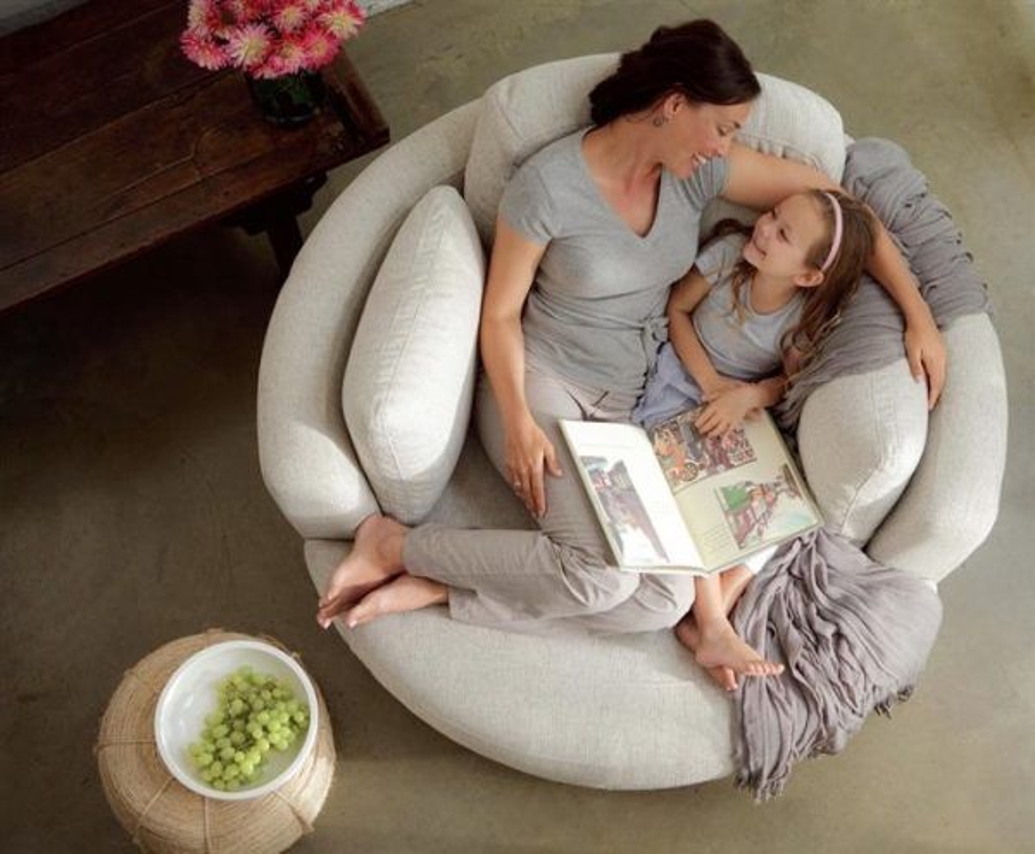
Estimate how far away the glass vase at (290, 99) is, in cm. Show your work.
Endpoints: (250, 94), (325, 94)
True size ≈ 13.9 cm
Apparent size = 325 - 250 = 75 px
Focal length ≈ 1050 px
Distance from the camera = focal length * true size / apparent size = 1050 * 13.9 / 75 = 194.6 cm
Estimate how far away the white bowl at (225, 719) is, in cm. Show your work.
Endpoints: (153, 720), (319, 720)
True size ≈ 27.1 cm
Apparent size = 319 - 153 = 166 px
Distance from the camera = focal length * true size / apparent size = 1050 * 27.1 / 166 = 171.4 cm
